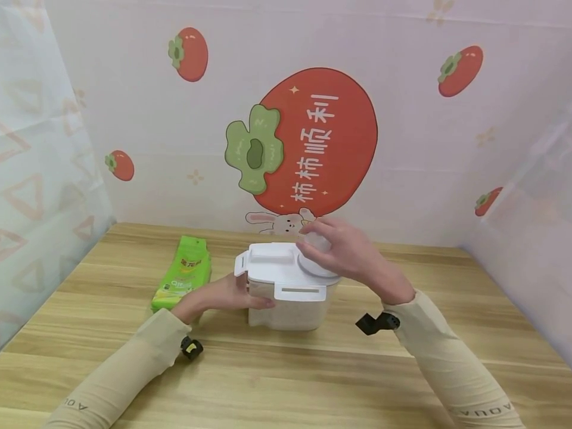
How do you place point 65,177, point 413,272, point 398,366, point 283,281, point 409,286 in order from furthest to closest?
point 413,272 → point 65,177 → point 398,366 → point 283,281 → point 409,286

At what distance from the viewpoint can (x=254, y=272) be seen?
448mm

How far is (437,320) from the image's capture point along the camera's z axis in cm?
37.7

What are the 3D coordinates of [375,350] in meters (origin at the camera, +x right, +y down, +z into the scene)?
(0.160, 0.272, 0.522)

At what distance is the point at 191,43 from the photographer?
1.573 feet

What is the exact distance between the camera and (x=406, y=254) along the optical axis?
0.798 meters

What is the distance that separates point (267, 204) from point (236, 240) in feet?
0.494

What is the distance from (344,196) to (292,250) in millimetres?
290

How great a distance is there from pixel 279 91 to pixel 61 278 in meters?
0.678

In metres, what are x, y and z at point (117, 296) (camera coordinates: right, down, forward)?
(-0.359, 0.194, 0.553)

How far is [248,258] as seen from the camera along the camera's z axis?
0.472 m

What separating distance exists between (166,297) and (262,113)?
46.5 cm

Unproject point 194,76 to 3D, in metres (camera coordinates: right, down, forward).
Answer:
(-0.175, -0.293, 0.513)

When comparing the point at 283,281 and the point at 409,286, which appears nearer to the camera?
the point at 409,286

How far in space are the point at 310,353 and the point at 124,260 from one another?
47.6cm

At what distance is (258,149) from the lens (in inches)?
24.82

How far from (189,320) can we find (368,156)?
20.43 inches

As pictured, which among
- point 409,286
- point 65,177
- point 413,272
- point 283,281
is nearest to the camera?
point 409,286

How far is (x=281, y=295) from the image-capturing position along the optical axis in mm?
433

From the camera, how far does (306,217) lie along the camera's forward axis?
760 mm

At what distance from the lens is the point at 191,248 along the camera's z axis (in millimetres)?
683

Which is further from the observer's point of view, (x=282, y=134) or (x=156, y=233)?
(x=156, y=233)
